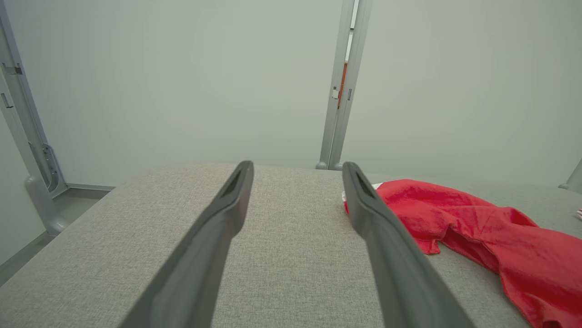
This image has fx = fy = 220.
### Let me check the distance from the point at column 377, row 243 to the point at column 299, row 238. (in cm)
roughly 23.4 centimeters

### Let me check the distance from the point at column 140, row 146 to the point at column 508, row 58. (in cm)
roughly 122.9 centimeters

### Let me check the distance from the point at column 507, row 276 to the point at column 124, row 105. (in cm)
roughly 96.3 centimeters

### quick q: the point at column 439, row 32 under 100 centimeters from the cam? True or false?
true

